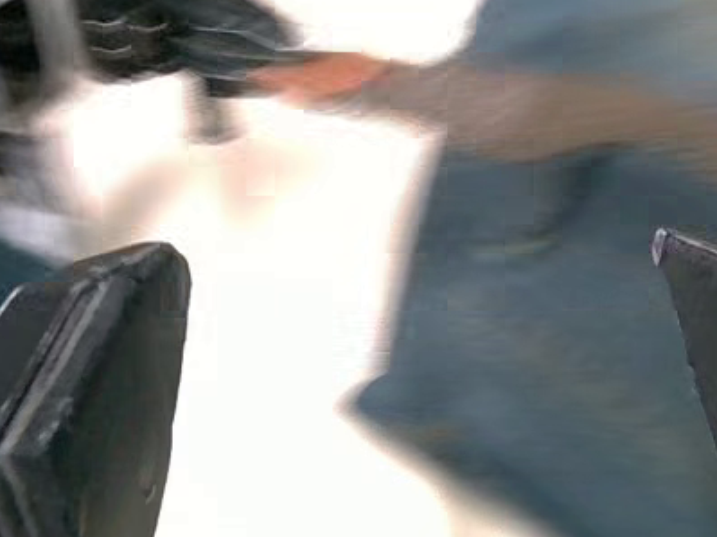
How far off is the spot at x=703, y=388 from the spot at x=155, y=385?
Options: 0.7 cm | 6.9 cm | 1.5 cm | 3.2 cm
6.9 cm
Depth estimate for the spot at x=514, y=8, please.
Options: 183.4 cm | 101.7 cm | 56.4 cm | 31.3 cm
31.3 cm
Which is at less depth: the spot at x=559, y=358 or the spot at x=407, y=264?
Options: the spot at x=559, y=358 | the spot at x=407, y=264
the spot at x=559, y=358
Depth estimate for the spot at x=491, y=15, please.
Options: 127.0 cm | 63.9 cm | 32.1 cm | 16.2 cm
32.1 cm
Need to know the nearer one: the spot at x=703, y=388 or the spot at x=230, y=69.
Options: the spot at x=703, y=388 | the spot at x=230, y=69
the spot at x=703, y=388
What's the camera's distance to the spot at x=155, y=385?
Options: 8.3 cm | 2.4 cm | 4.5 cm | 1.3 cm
8.3 cm
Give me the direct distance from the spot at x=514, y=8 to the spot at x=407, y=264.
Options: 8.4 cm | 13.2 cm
13.2 cm
